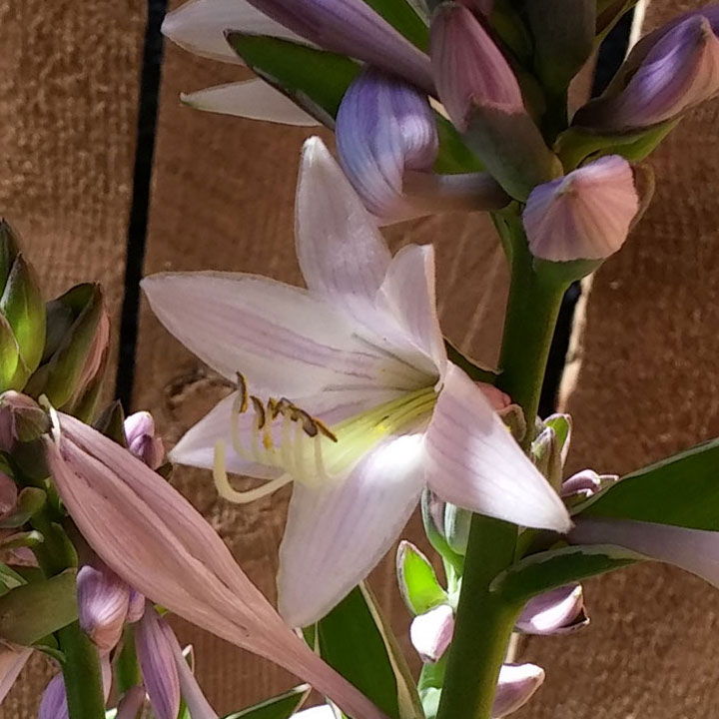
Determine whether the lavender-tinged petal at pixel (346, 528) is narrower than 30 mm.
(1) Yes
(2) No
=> (1) Yes
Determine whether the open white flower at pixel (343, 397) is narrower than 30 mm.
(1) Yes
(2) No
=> (2) No
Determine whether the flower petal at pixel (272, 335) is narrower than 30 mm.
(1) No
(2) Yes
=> (2) Yes
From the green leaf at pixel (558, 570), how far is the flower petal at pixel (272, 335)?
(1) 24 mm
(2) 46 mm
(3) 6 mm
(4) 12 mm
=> (2) 46 mm
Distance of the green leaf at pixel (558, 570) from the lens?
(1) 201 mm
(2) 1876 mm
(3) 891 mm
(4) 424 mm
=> (1) 201 mm
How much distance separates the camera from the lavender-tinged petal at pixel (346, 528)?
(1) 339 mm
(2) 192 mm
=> (2) 192 mm
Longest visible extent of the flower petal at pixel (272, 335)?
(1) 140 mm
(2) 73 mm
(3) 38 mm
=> (3) 38 mm
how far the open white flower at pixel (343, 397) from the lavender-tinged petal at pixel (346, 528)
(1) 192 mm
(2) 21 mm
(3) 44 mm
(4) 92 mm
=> (2) 21 mm
